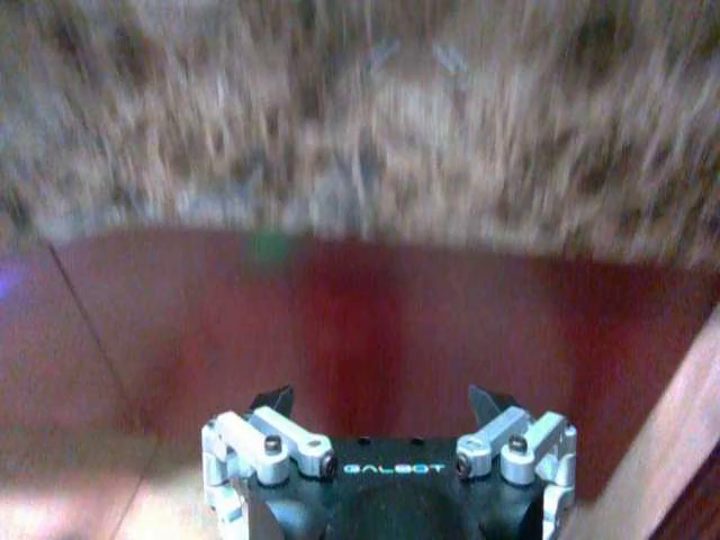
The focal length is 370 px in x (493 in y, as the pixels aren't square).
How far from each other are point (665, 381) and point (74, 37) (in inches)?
24.98

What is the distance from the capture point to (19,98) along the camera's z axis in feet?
0.934

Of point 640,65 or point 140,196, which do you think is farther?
point 140,196

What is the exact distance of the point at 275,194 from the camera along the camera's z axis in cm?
31.6

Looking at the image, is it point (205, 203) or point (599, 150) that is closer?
point (599, 150)

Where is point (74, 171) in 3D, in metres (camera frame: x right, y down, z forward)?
(-0.255, -0.070, 0.320)

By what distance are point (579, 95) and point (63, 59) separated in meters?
0.379

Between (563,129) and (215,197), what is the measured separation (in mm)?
284

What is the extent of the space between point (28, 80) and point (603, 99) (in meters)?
0.424

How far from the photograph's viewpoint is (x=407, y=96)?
0.266 meters

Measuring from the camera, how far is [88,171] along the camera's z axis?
321 millimetres

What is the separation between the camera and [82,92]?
286mm

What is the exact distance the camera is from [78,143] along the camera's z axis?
308mm

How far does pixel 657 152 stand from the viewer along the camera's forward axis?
0.262 m

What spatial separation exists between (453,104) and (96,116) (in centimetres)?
28.7

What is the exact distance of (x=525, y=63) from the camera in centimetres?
24.6

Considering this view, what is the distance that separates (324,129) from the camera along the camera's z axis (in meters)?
0.285

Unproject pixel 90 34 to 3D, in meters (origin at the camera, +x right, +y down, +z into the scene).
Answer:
(-0.200, -0.133, 0.265)

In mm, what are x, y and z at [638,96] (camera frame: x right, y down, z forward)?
(188, -93, 247)

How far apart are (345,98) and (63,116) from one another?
0.763 feet
